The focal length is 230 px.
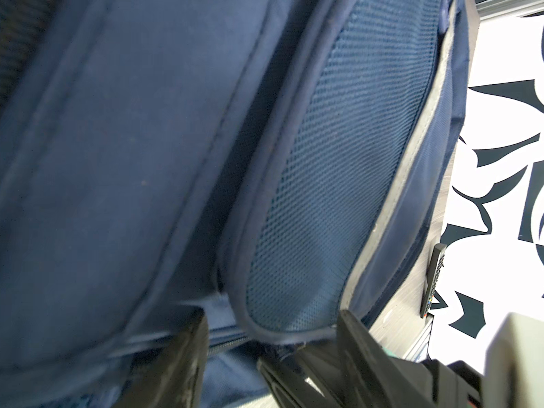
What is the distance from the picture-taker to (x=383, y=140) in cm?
11.8

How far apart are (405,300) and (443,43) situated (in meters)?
0.47

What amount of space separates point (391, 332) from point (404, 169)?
427 millimetres

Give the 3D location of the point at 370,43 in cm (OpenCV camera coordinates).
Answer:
(3.7, -5.6, 8.5)

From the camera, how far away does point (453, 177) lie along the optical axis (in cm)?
61.3

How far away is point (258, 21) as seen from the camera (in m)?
0.06

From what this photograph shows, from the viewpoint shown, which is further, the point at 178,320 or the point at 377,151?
the point at 377,151

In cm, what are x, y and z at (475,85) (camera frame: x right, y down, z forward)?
(49.7, -27.3, 56.1)

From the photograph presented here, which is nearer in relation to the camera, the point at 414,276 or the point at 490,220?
the point at 414,276

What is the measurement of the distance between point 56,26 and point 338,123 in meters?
0.08

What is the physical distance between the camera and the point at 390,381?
6.3cm

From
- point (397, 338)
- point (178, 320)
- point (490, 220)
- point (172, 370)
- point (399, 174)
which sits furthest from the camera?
point (490, 220)

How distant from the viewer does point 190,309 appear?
9.5cm

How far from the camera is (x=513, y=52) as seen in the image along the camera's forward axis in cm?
51.0

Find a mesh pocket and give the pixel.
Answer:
(324, 176)

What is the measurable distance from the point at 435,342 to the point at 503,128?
1.842 ft

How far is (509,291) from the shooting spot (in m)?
0.56

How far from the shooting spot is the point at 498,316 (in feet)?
1.89
